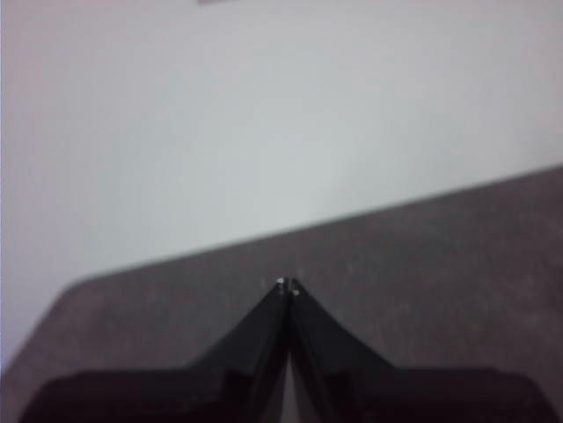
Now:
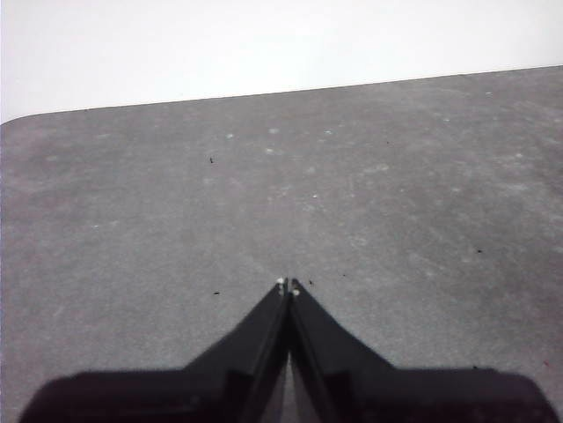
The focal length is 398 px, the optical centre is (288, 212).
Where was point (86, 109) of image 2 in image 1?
[135, 268]
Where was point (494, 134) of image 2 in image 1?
[504, 258]
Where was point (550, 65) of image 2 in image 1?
[546, 167]
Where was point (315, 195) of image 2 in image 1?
hidden
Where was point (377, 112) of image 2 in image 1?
[392, 242]
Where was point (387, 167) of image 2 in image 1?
[409, 308]
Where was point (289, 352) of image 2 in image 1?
on the gripper
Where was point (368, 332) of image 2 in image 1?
out of view
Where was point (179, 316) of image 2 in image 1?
out of view
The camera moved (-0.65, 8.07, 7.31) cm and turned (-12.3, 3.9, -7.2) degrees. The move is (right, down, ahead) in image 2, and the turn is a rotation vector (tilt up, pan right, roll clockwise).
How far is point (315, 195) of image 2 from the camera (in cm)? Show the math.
In image 1: hidden, so can't triangulate
Depth ≈ 43.1 cm
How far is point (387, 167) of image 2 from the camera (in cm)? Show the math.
In image 1: (409, 308)
Lens distortion: small
With the camera's turn undone = (409, 308) rotated by (12.3, -3.9, 7.2) degrees = (370, 232)
Disparity in y = 232 - 167 = 65 px
Pixels from centre = 232 - 212 = 20 px
Depth = (focal length * move down - pixels from centre * move ahead) / disparity = (398 * 8.07 - 20 * 7.31) / 65 = (3211.86 - 146.2) / 65 = 3065.66 / 65 = 47.2 cm
